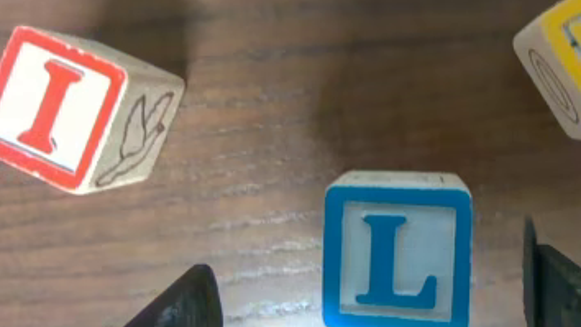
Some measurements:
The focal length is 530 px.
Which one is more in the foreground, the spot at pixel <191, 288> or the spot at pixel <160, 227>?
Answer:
The spot at pixel <191, 288>.
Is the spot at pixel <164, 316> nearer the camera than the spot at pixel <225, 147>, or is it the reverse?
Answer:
The spot at pixel <164, 316>.
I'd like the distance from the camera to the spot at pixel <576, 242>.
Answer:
12.8 cm.
